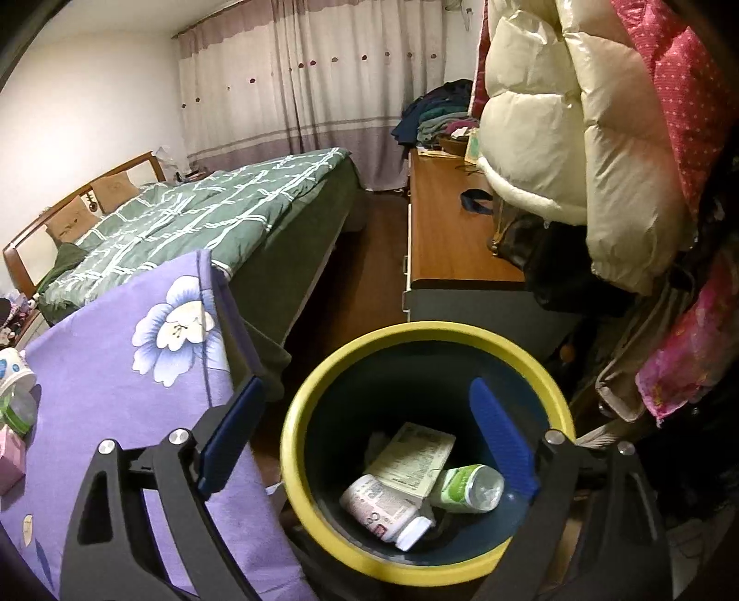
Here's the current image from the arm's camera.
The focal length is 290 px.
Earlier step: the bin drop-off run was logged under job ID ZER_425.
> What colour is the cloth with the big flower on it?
Purple
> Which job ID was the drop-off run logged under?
ZER_425
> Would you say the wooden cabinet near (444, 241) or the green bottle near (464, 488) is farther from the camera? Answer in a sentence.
When the wooden cabinet near (444, 241) and the green bottle near (464, 488) are compared by camera distance, the farther is the wooden cabinet.
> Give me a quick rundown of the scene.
It's a bedroom with a bed along the left, curtains at the back and a wood-topped cabinet with jackets hanging on the right. In front, the gripper is over a round bin holding a couple of bottles and a small flat pack. A floral cloth covers a surface at the lower left with a few small items at its edge.
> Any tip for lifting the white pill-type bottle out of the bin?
Come in from above with the jaws open and grip it lightly around its body, staying clear of the bin walls.
